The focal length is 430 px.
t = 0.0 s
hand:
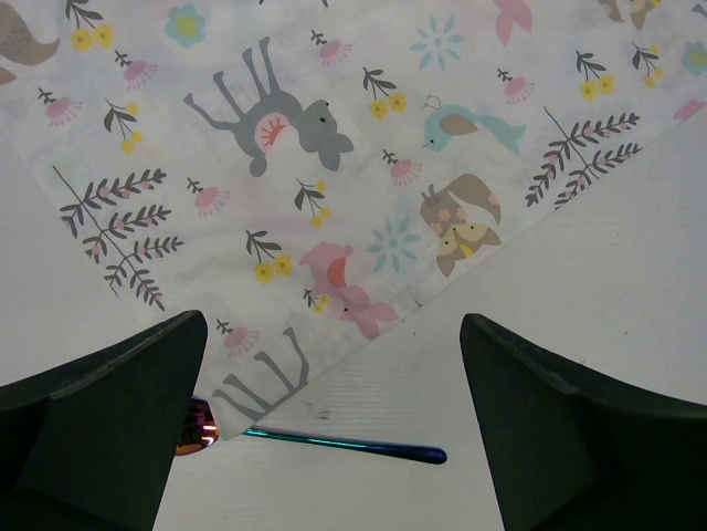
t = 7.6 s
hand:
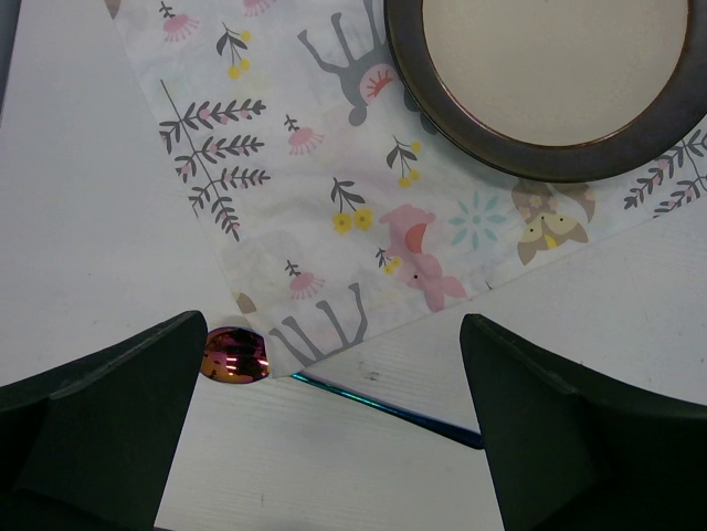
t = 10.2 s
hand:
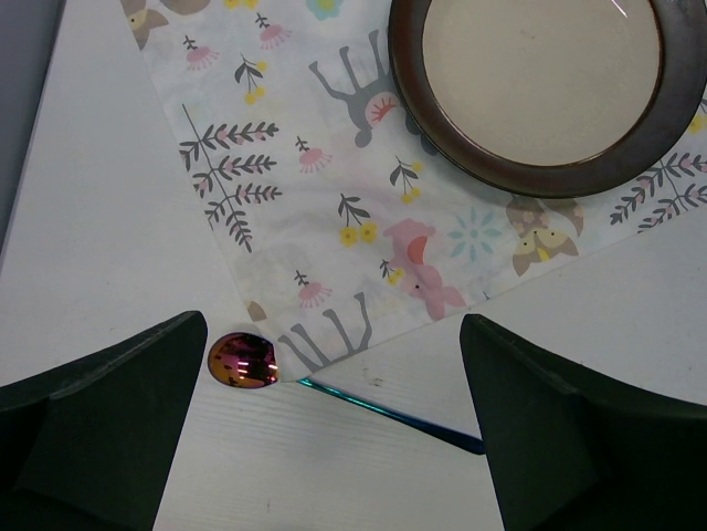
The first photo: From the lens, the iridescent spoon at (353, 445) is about 30.3 centimetres away.
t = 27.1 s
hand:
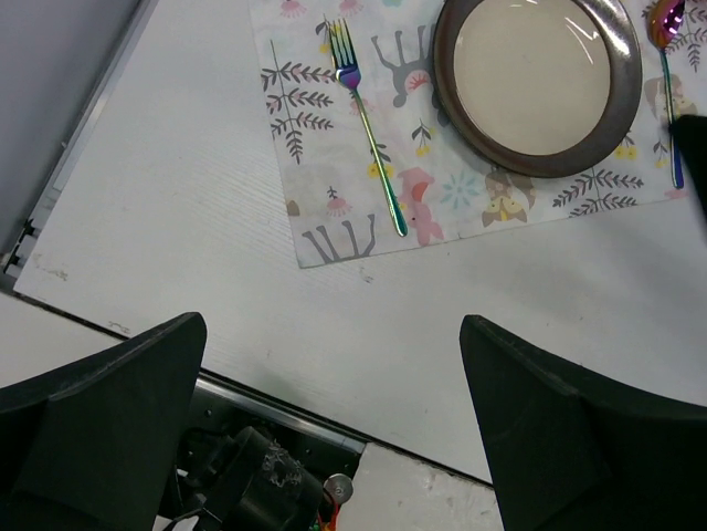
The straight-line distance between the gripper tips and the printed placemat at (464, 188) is 32.7 centimetres.
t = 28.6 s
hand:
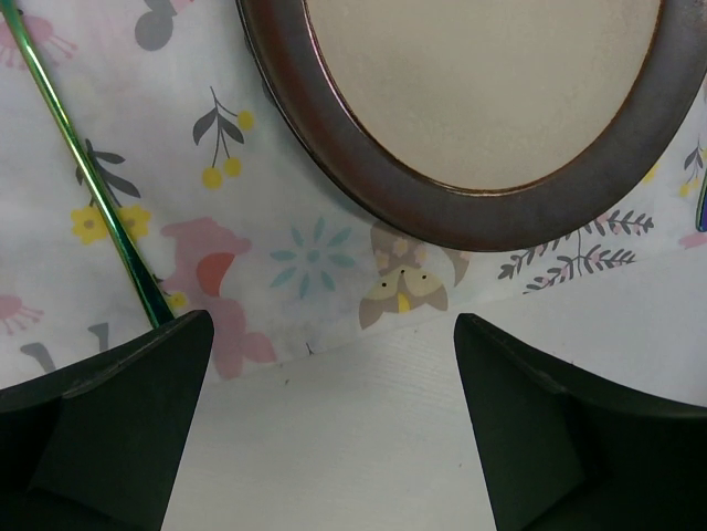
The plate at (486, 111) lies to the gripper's right.
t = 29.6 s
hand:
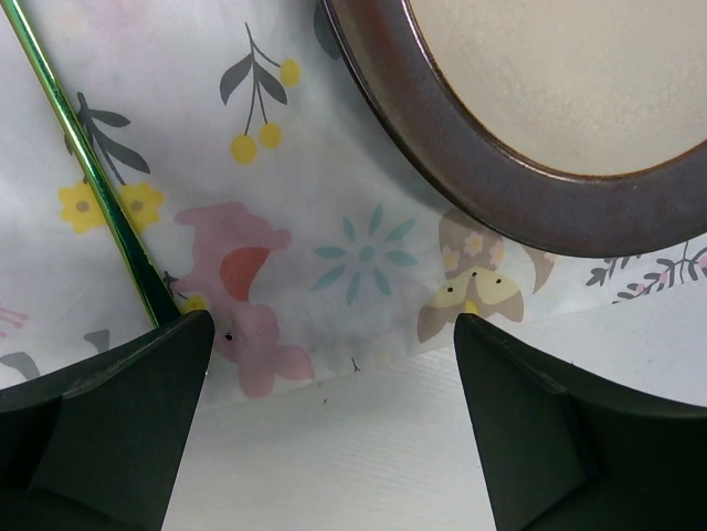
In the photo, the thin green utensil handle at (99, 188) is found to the left of the gripper.
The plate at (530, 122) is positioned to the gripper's right.
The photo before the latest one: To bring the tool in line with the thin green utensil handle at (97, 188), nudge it left.
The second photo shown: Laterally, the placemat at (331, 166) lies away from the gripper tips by 0.7 centimetres left.
